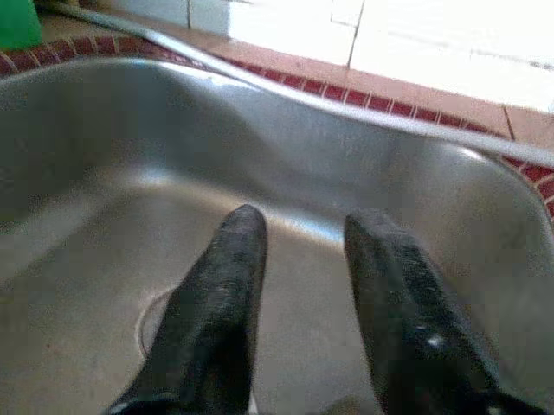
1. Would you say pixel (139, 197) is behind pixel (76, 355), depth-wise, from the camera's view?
Yes.
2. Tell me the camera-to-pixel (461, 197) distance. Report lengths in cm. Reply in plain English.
The camera is 26 cm from pixel (461, 197).
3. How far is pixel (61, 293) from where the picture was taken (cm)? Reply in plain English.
Maybe 29 cm.
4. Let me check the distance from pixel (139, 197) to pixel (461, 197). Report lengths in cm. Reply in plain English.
Just about 31 cm.
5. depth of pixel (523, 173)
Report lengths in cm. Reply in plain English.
About 23 cm from the camera.
